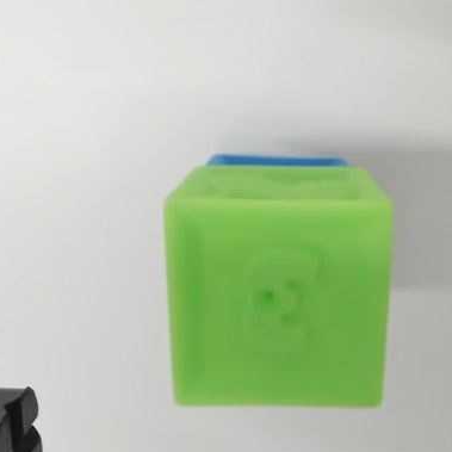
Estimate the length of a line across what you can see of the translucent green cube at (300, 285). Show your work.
Real size ≈ 5.4 cm
Endpoints: (169, 284), (389, 287)
Apparent size = sqrt((389 - 169)^2 + (287 - 284)^2) = 220 px
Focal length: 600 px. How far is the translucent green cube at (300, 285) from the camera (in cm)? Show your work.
Depth = focal length * real size / apparent size = 600 * 5.4 / 220 = 14.7 cm
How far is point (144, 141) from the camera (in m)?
0.239
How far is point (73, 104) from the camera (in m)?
0.235
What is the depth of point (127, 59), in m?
0.230
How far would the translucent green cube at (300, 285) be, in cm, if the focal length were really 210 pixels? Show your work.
Depth = focal length * real size / apparent size = 210 * 5.4 / 220 = 5.2 cm
